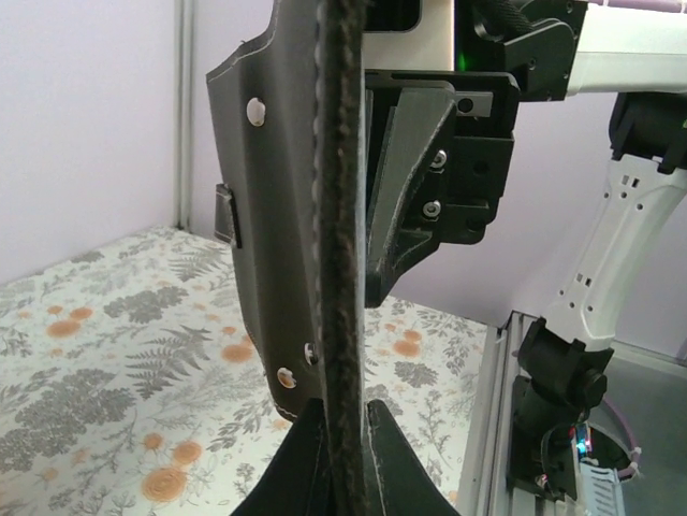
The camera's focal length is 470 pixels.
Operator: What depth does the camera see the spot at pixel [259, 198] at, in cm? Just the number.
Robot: 10.7
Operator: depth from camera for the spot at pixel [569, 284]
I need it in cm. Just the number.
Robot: 48.6
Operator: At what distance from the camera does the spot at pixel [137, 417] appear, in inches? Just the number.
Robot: 19.9
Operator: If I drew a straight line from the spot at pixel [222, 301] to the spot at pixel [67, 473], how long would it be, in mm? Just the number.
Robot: 350
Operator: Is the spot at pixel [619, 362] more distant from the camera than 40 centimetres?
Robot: yes
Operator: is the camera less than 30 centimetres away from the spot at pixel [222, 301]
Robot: no
